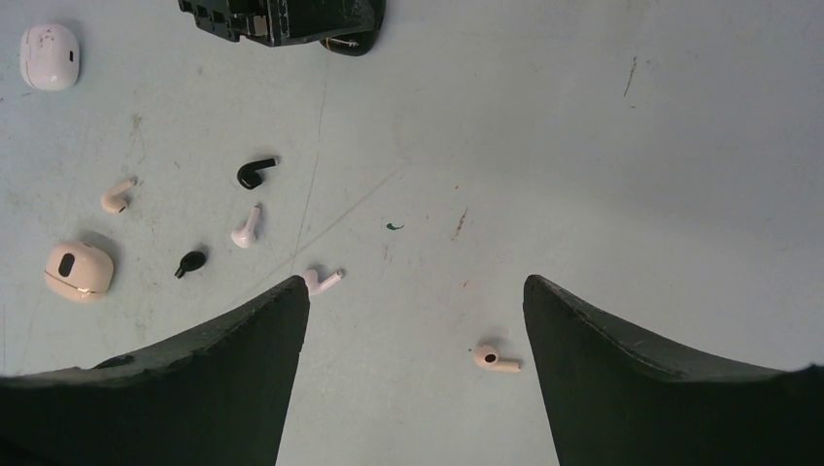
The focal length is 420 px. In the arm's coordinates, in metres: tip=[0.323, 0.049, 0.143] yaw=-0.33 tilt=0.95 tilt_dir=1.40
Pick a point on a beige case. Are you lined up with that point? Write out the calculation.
Beige case: at (78, 266)
Where the gripper would land if lowered vertically: (462, 269)
Error right in the picture: about -0.299 m
Error up in the picture: about 0.004 m
Picture right, in the arm's axes = (cos(yaw), sin(yaw)) = (cos(-0.33), sin(-0.33)) = (0.946, -0.324)
Picture up, in the arm's axes = (-sin(yaw), cos(yaw)) = (0.324, 0.946)
Move = error right * picture right + error up * picture up = -0.299 * (0.946, -0.324) + 0.004 * (0.324, 0.946) = (-0.282, 0.101) m
Goal = tip + move = (0.323, 0.049) + (-0.282, 0.101) = (0.041, 0.150) m
Length of the move = sqrt((-0.282)^2 + 0.101^2) = 0.300 m
Lined up (within 0.02 m)? 0.300 >= 0.02, so no
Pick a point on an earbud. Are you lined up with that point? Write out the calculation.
Earbud: at (250, 180)
Where the gripper would land if lowered vertically: (462, 269)
Error right in the picture: about -0.154 m
Error up in the picture: about 0.068 m
Picture right, in the arm's axes = (cos(yaw), sin(yaw)) = (cos(-0.33), sin(-0.33)) = (0.946, -0.324)
Picture up, in the arm's axes = (-sin(yaw), cos(yaw)) = (0.324, 0.946)
Move = error right * picture right + error up * picture up = -0.154 * (0.946, -0.324) + 0.068 * (0.324, 0.946) = (-0.124, 0.114) m
Goal = tip + move = (0.323, 0.049) + (-0.124, 0.114) = (0.199, 0.163) m
Length of the move = sqrt((-0.124)^2 + 0.114^2) = 0.168 m
Lined up (within 0.02 m)? 0.168 >= 0.02, so no
